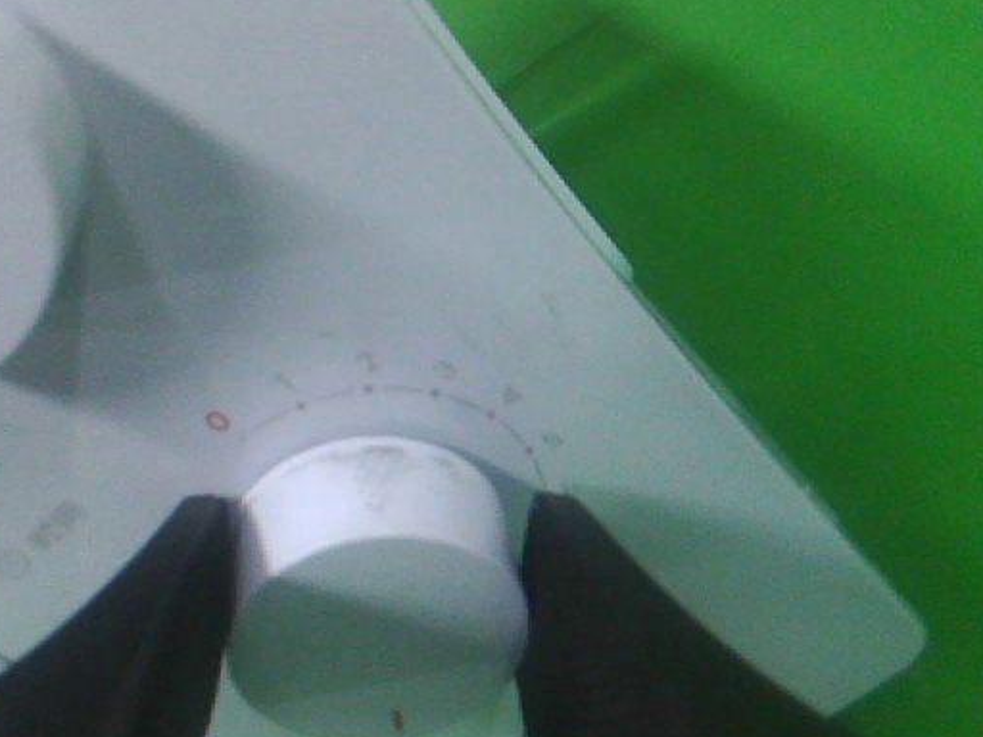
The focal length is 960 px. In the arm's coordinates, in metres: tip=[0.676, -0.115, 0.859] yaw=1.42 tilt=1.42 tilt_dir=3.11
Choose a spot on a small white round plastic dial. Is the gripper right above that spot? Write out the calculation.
Small white round plastic dial: at (367, 611)
Spot straight below the gripper: (375, 569)
Error right in the image: about 0.003 m
Error up in the image: about -0.013 m
Image right, in the arm's axes = (cos(yaw), sin(yaw)) = (cos(1.42), sin(1.42)) = (0.150, 0.989)
Image up, in the arm's axes = (-sin(yaw), cos(yaw)) = (-0.989, 0.150)
Move = error right * image right + error up * image up = 0.003 * (0.150, 0.989) + (-0.013) * (-0.989, 0.150) = (0.013, 0.001) m
Target = tip + move = (0.676, -0.115) + (0.013, 0.001) = (0.689, -0.114) m
Distance to move = sqrt(0.013^2 + 0.001^2) = 0.013 m
Lined up (within 0.02 m)? 0.013 < 0.02, so yes
